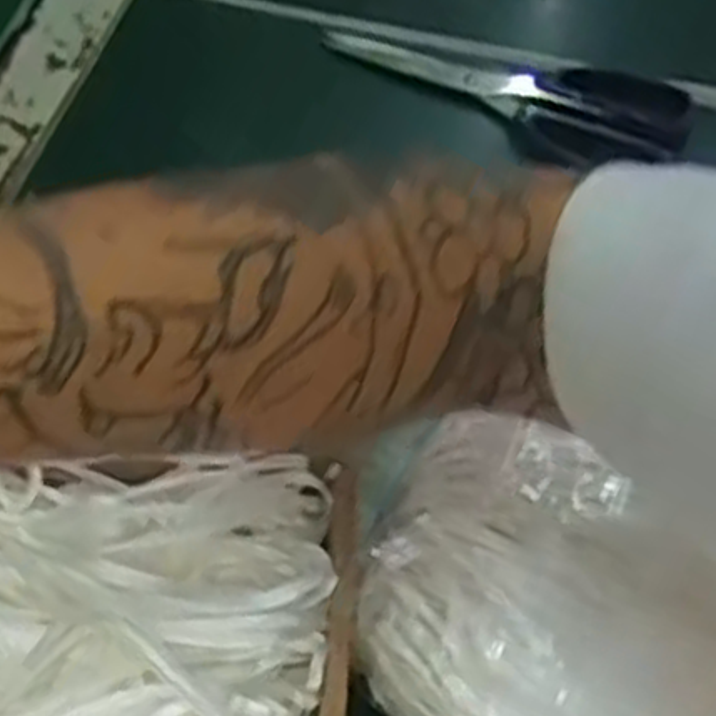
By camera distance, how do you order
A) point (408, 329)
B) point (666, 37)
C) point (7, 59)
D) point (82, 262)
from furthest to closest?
point (666, 37)
point (7, 59)
point (408, 329)
point (82, 262)

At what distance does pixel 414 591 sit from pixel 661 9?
824 millimetres

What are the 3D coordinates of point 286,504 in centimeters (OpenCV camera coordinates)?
(-2.4, 4.9, 40.8)

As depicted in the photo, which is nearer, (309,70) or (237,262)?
(237,262)

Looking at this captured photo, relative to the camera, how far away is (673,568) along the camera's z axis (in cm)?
38.1

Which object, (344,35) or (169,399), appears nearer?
(169,399)

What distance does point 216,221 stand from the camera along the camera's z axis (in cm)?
28.7

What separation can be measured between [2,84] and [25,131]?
0.110 ft

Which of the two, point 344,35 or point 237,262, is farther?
point 344,35

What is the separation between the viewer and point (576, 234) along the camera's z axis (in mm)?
315

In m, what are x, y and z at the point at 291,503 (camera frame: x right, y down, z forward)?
(-0.023, 0.049, 0.408)

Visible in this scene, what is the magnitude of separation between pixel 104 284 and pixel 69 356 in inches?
0.72

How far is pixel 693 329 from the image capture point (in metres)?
0.302

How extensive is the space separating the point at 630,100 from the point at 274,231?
1.237ft

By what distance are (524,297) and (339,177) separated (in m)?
0.057

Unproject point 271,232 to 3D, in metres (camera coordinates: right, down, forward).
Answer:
(-0.021, -0.029, 0.291)

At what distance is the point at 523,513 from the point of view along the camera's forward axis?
393mm

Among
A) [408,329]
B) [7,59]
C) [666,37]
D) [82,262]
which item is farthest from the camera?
[666,37]

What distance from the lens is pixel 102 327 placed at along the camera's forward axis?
263mm

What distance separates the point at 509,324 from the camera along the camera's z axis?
32.1 cm

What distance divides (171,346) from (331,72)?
1.325ft

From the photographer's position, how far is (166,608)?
0.367 metres

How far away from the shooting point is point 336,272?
297 mm
